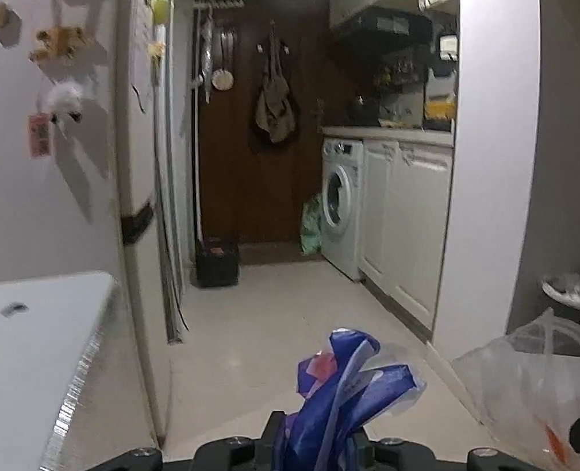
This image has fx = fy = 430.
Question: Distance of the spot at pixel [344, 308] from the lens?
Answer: 2.20 meters

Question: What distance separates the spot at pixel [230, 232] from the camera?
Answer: 3.15 meters

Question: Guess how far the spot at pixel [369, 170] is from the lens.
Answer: 2.27 meters

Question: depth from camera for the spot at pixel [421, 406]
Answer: 1.37 meters

